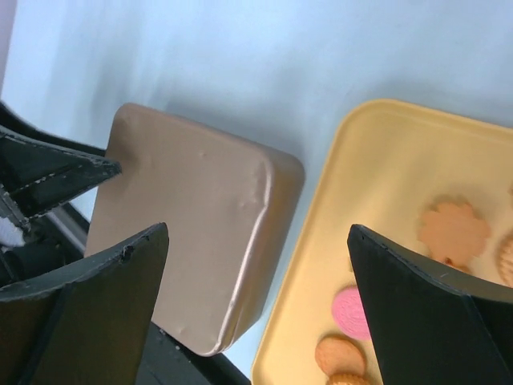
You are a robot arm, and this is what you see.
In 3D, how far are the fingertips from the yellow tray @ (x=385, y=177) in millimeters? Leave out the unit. 142
